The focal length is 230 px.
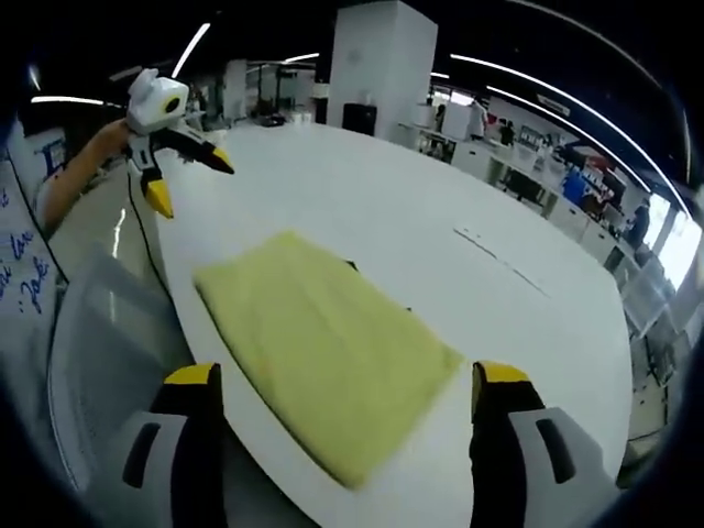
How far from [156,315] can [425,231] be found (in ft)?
1.791

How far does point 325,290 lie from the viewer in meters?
0.334

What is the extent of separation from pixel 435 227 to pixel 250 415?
1.683 feet

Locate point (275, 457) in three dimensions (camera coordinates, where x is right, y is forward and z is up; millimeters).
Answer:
(-72, 165, -191)

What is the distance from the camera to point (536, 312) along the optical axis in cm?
34.0

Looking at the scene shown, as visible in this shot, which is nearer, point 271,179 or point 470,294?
point 470,294

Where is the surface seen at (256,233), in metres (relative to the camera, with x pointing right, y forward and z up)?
(-0.178, 0.428, 0.061)

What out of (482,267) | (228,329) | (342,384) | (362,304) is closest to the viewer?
(342,384)

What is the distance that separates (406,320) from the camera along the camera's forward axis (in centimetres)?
30.9

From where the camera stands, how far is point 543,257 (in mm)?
496

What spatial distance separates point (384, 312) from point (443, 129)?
2454mm

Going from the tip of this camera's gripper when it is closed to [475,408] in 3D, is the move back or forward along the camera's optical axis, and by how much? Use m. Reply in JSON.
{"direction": "back", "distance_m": 0.049}

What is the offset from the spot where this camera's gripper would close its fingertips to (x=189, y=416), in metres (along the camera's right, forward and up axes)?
(-0.068, -0.072, 0.001)

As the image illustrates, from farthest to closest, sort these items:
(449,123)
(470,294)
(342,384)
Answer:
(449,123) → (470,294) → (342,384)

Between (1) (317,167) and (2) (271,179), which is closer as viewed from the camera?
(2) (271,179)

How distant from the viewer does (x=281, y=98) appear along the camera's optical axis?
475.6 cm

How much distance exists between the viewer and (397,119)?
2.530 meters

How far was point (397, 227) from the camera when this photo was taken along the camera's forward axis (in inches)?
19.50

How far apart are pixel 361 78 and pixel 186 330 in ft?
10.505

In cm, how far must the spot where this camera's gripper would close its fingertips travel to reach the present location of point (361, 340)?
15.5

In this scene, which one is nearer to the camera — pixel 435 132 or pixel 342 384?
pixel 342 384

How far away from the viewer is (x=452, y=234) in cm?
50.3

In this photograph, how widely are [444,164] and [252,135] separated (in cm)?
107.1

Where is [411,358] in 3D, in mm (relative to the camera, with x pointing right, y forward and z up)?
(79, 265, -115)

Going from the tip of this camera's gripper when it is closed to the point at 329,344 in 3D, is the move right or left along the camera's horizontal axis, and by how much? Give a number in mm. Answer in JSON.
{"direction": "left", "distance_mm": 34}

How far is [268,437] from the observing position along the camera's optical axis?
18.0cm

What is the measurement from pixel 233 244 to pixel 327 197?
0.883 feet
